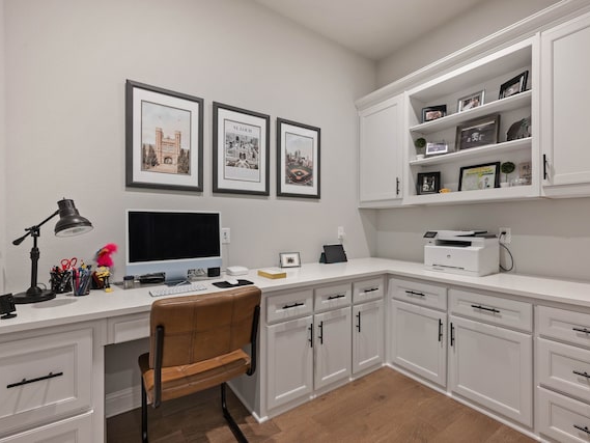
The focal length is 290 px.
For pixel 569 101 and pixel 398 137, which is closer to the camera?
pixel 569 101

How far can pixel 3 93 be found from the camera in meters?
1.62

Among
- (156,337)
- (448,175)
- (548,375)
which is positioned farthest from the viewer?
(448,175)

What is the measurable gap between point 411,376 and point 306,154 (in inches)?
83.6

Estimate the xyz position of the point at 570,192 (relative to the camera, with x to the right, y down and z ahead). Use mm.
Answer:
(1684, -177, 1724)

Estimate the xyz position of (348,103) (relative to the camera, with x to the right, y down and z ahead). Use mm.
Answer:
(589, -1280, 3147)

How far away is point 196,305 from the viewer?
1.23 metres

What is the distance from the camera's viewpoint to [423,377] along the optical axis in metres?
2.24

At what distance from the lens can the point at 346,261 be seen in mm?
2928

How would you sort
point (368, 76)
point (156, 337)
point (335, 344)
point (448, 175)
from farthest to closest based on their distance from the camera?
point (368, 76) > point (448, 175) > point (335, 344) > point (156, 337)

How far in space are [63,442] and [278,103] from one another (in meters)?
2.57

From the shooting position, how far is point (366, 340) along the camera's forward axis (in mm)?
2381

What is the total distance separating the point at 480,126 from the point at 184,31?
245cm

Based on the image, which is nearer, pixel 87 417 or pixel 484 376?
pixel 87 417

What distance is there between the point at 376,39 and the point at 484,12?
0.96 metres

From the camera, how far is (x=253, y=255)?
97.7 inches

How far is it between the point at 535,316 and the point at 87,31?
3187mm

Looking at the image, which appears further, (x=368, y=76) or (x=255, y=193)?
(x=368, y=76)

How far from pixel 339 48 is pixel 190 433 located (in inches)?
139

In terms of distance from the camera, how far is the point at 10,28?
1.66 metres

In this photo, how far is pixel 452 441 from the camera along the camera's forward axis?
1.65 meters

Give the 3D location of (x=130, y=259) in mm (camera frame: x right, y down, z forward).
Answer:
(-969, 227, 1760)

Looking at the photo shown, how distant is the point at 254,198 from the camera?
8.19 ft
